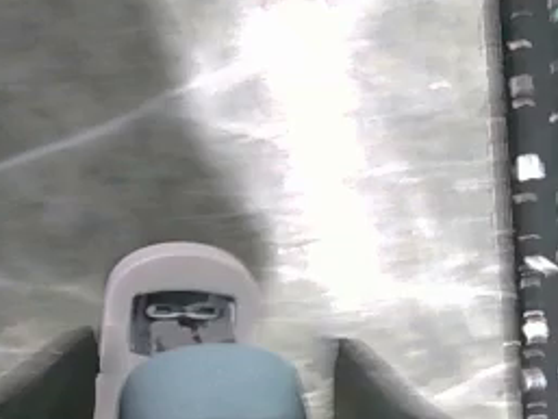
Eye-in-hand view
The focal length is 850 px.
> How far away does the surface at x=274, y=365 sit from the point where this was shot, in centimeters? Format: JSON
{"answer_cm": 13.4}
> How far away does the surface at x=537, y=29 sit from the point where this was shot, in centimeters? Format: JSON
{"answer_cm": 16.7}
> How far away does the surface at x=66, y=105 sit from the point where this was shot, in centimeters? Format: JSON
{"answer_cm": 15.3}
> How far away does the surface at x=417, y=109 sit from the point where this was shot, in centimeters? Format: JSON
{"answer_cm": 16.9}
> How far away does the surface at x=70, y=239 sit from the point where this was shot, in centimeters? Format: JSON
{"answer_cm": 16.1}
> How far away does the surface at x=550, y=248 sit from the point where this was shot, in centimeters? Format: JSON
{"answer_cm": 18.5}
